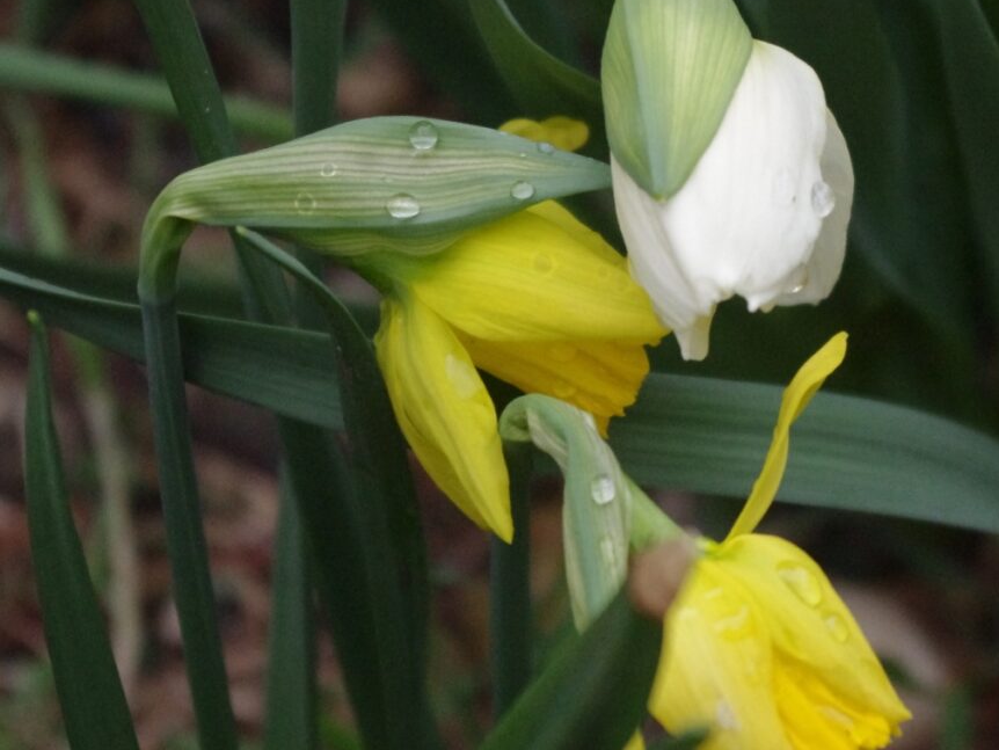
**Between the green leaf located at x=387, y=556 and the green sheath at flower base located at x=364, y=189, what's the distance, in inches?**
Estimated: 2.0 inches.

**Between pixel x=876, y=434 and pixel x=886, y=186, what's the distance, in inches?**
Estimated: 2.3 inches.

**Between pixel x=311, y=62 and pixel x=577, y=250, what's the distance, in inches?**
Estimated: 2.1 inches.

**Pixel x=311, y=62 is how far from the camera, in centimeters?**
Approximately 25.6 centimeters.

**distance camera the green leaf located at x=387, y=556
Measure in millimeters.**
Close to 249 millimeters.

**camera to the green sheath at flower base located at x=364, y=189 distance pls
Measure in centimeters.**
That's 21.9 centimeters.

